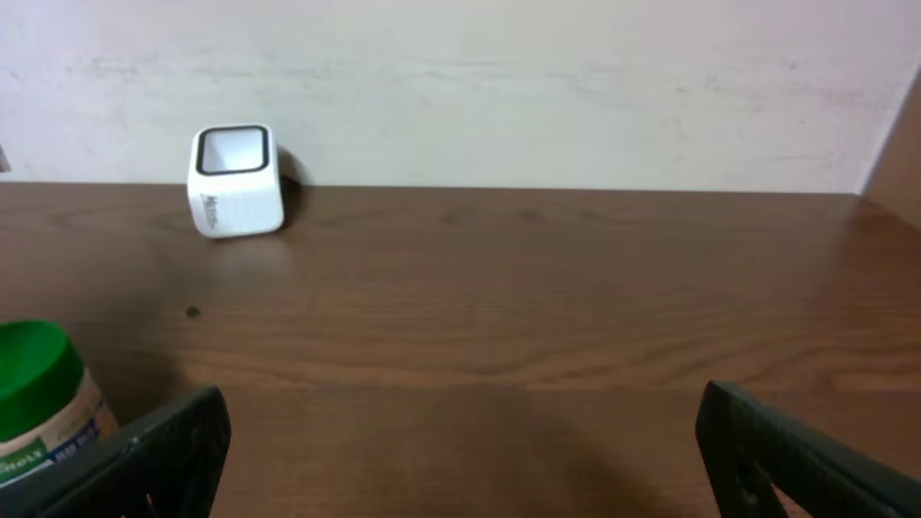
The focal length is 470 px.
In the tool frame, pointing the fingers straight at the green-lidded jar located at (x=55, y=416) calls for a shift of 18.3 cm to the left and 8.2 cm down.
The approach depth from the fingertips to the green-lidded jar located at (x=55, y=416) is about 8.8 cm.
